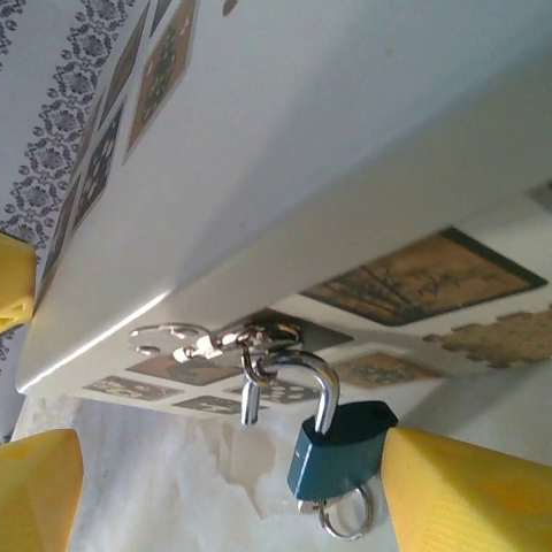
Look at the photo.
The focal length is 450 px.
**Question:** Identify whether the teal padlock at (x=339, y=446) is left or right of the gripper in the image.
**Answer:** Right

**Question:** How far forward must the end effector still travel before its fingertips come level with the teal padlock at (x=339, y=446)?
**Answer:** 1 cm

